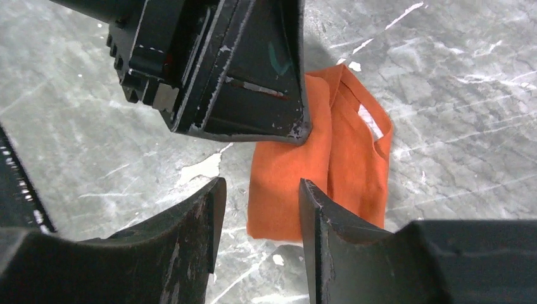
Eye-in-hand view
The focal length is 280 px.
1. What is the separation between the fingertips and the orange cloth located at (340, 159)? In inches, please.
2.4 inches
